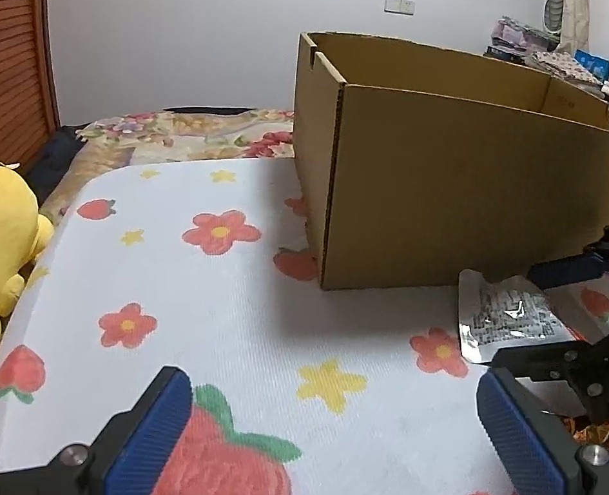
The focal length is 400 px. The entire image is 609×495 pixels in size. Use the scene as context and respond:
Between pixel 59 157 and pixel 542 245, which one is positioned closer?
pixel 542 245

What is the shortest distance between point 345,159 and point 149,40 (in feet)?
6.518

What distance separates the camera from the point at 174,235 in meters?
0.275

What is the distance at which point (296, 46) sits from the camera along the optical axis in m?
1.865

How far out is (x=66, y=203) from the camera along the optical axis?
0.656 metres

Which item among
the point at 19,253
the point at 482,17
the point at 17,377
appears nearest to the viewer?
the point at 17,377

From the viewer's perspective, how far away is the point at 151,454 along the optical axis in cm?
8.2

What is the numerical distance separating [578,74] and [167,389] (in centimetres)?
207.3

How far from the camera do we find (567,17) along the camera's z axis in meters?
1.495

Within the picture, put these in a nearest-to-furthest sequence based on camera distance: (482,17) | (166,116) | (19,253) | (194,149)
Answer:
(19,253) < (194,149) < (166,116) < (482,17)

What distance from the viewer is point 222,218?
0.296 meters

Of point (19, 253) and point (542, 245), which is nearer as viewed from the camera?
point (542, 245)

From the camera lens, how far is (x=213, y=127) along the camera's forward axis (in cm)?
119.7

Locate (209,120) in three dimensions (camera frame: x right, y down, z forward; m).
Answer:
(-0.314, -0.414, 1.229)

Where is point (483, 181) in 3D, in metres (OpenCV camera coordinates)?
(0.095, -0.036, 0.195)

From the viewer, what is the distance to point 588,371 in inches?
5.26

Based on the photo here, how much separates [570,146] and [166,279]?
0.254 metres

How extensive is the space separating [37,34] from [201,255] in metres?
1.012

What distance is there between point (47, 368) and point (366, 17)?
6.976ft

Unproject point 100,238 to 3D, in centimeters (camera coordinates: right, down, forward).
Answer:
(-15.1, -0.8, 26.7)

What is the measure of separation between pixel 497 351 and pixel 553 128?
0.124m

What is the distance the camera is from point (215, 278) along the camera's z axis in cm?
24.0

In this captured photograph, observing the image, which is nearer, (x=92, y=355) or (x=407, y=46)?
(x=92, y=355)
